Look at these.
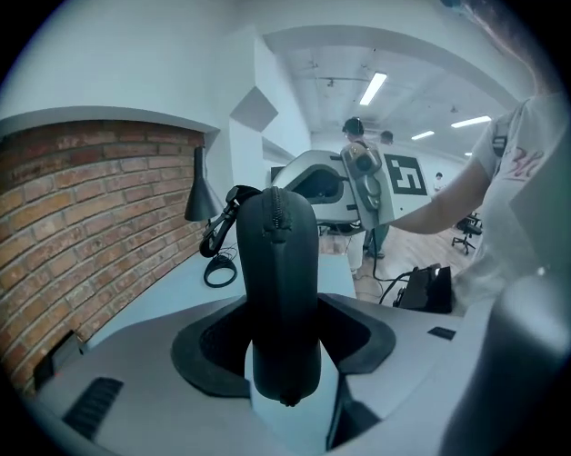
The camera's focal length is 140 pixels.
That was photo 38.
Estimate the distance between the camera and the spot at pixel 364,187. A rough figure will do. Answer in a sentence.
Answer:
The depth is 14 centimetres.
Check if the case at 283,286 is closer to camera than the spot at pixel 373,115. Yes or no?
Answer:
Yes
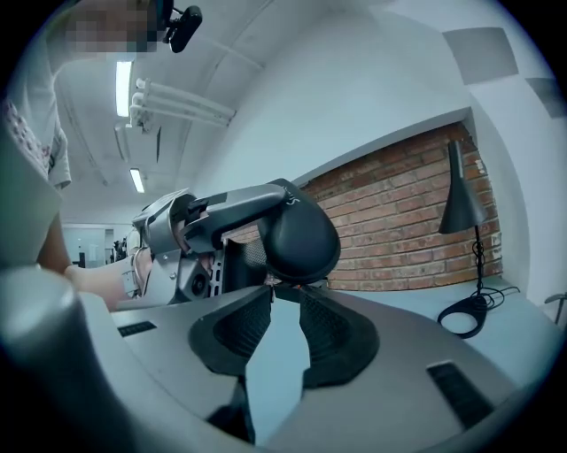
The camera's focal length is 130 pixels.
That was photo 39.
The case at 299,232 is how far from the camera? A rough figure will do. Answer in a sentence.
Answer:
Its depth is about 11 centimetres.
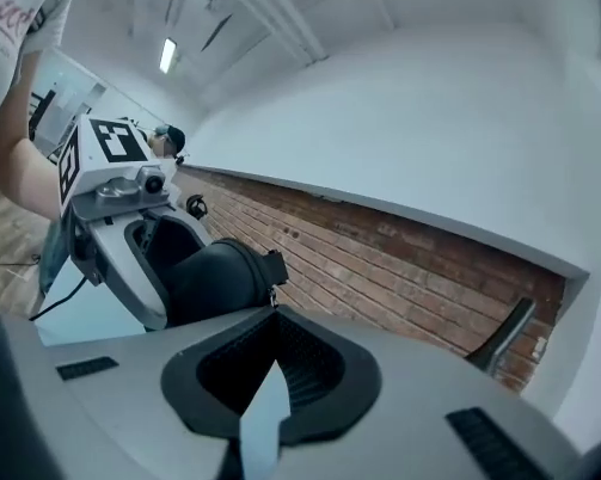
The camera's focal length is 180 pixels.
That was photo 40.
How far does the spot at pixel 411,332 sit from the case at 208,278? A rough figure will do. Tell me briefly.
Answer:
Just about 65 centimetres.
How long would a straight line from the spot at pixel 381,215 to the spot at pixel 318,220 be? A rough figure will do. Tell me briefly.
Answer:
Straight line: 29 centimetres.
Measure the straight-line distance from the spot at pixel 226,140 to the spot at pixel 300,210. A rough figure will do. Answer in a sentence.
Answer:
I get 153 centimetres.
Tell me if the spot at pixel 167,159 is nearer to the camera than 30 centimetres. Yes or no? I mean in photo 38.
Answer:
No
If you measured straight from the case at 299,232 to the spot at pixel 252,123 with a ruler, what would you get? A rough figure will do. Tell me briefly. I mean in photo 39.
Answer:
Best guess: 147 centimetres.
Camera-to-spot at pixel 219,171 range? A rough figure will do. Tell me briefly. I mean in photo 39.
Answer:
Somewhere near 171 centimetres.
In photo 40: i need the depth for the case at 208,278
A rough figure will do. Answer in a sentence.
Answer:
It's 10 centimetres away.
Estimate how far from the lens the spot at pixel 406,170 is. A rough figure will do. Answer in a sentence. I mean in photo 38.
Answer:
I'd say 13 centimetres.
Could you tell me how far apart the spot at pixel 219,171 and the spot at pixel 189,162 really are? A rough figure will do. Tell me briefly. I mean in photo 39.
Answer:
Best guess: 179 centimetres.
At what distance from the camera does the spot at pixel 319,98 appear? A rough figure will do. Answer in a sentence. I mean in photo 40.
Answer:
It's roughly 103 centimetres from the lens.
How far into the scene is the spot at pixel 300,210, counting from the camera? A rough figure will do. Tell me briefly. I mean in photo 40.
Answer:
Close to 96 centimetres.
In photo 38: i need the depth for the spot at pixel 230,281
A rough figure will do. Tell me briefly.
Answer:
Estimated at 50 centimetres.
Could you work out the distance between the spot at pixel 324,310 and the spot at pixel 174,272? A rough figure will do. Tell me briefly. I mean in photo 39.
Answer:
Somewhere around 11 centimetres.
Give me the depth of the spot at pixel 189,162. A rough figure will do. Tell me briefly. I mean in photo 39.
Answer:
Approximately 265 centimetres.
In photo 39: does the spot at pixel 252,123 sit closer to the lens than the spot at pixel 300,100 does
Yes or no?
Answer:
No
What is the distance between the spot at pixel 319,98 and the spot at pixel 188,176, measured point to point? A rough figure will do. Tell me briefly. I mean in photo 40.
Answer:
Looks like 280 centimetres.
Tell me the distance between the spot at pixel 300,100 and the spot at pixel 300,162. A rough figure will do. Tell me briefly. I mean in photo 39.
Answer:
~48 centimetres
